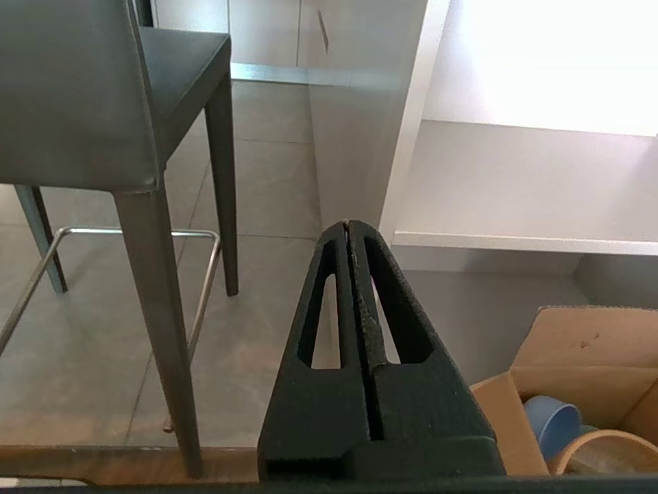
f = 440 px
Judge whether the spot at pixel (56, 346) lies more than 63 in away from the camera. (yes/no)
no
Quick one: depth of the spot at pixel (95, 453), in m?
0.702
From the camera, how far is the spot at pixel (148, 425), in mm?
748
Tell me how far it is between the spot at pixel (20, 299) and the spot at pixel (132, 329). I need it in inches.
8.4
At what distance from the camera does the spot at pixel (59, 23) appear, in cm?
29.3
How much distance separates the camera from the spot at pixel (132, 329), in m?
0.903
